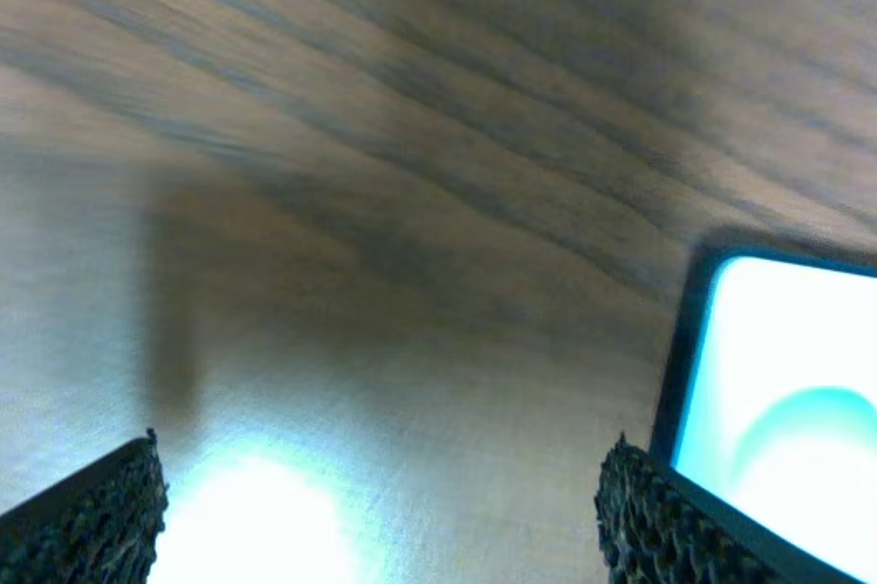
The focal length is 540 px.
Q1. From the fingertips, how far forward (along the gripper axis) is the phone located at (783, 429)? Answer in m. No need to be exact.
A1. 0.03 m

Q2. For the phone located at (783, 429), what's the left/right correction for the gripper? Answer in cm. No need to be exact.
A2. right: 10 cm

